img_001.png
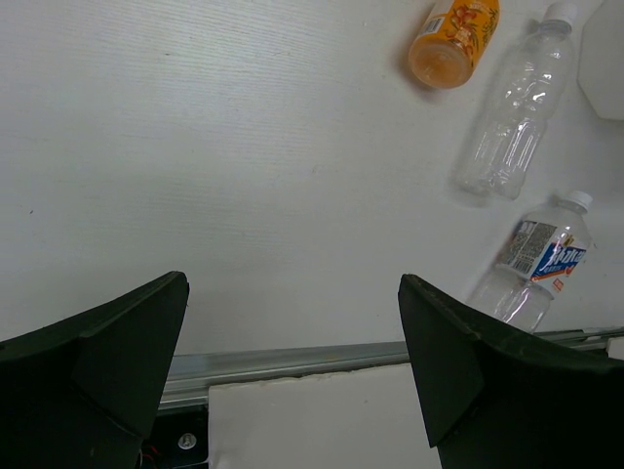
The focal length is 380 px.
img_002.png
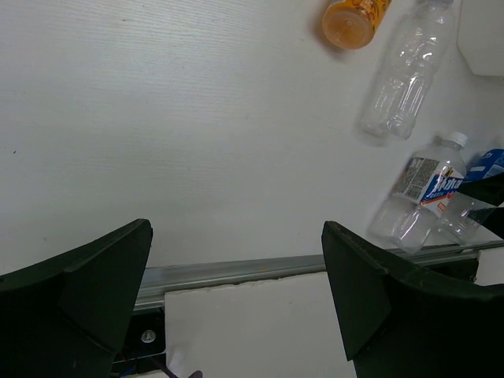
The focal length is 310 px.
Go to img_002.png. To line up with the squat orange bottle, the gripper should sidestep right.
